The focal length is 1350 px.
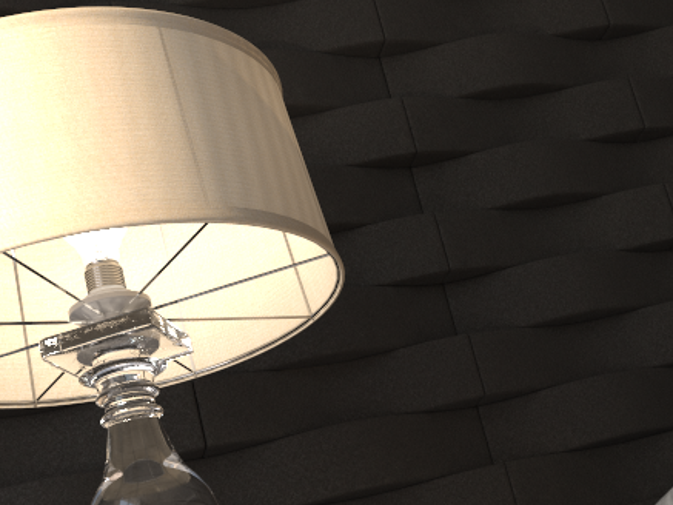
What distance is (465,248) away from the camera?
2044 millimetres

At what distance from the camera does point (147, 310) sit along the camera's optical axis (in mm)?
1329

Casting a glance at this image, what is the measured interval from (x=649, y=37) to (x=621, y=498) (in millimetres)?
825

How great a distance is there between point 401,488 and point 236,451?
0.76 ft

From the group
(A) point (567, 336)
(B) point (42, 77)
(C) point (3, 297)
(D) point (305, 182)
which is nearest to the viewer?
(B) point (42, 77)

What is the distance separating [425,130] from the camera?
2.11 meters

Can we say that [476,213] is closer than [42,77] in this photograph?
No

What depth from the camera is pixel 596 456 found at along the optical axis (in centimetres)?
197

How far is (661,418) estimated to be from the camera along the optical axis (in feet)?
6.53

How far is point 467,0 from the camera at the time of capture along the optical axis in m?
2.27

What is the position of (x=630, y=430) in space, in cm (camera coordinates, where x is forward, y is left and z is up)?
(196, -43, -26)

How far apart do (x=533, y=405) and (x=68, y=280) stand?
71cm

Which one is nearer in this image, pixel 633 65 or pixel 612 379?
pixel 612 379

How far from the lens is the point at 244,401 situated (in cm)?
189

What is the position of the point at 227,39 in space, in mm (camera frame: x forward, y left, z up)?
(1364, 102, 206)

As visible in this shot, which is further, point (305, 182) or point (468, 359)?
point (468, 359)

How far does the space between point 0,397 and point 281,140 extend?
45 cm

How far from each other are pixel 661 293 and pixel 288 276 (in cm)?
80

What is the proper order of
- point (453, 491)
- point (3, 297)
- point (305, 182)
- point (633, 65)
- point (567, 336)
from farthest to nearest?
point (633, 65)
point (567, 336)
point (453, 491)
point (3, 297)
point (305, 182)

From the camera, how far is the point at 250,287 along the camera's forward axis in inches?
62.7

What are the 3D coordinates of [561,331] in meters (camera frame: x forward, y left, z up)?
(2.05, -0.34, -0.12)

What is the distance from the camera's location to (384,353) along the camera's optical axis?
1.97 metres

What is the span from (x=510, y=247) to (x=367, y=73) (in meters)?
0.36
